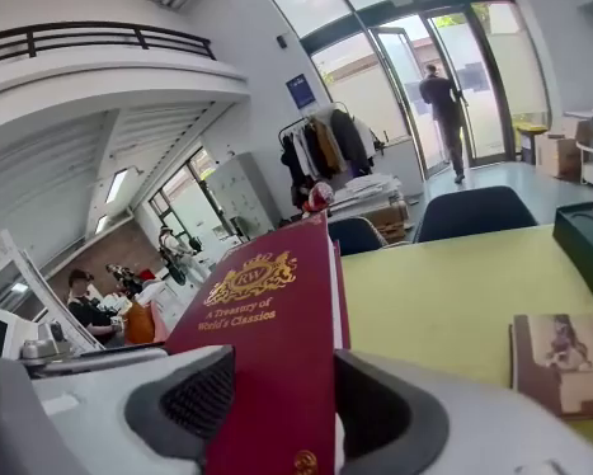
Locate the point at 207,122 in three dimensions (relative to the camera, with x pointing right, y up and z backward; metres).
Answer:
(-1.543, 2.088, -3.004)

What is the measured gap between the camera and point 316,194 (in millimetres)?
2176

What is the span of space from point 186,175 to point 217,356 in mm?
5068

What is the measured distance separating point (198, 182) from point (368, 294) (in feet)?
15.15

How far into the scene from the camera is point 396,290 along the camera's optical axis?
414 mm

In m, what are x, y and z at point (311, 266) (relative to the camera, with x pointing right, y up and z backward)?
(0.011, -0.019, -0.129)

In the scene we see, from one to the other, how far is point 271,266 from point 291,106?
316.8 cm

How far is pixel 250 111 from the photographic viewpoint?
2.81 m

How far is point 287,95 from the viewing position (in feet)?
8.37

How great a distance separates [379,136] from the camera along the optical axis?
2709mm

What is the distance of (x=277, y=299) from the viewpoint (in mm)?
117

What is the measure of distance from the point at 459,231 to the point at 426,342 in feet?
1.25

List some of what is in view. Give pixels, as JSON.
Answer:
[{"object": "brown book", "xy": [575, 362]}]

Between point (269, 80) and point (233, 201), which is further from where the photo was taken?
point (233, 201)

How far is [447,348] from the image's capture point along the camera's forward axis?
24.8 centimetres

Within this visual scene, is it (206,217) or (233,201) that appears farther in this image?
(206,217)

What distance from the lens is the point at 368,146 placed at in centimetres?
223.5

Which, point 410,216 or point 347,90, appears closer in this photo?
point 410,216
